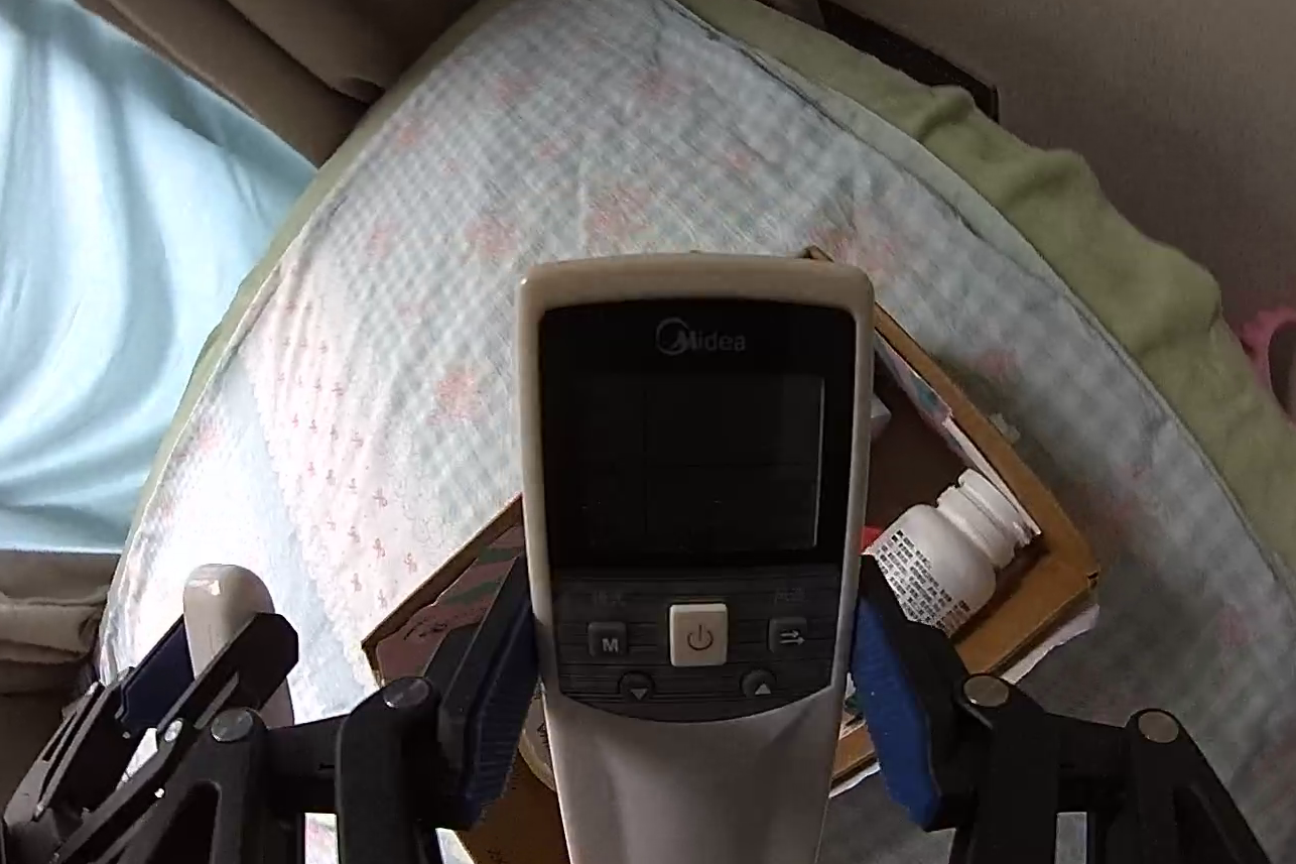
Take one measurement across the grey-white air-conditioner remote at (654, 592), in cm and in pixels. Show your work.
Physical size ≈ 5.4 cm
Edge pixels: (532, 591), (854, 596)
Apparent size = √((854 − 532)² + (596 − 591)²) = 322 px
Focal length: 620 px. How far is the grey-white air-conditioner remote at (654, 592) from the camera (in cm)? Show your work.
Depth = focal length × physical size ÷ apparent size = 620 × 5.4 ÷ 322 = 10.4 cm
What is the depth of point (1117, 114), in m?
0.36
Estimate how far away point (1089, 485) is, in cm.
25.4
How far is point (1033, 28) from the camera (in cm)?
36.9
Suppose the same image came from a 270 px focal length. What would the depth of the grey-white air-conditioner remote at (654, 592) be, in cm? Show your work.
Depth = focal length × physical size ÷ apparent size = 270 × 5.4 ÷ 322 = 4.5 cm
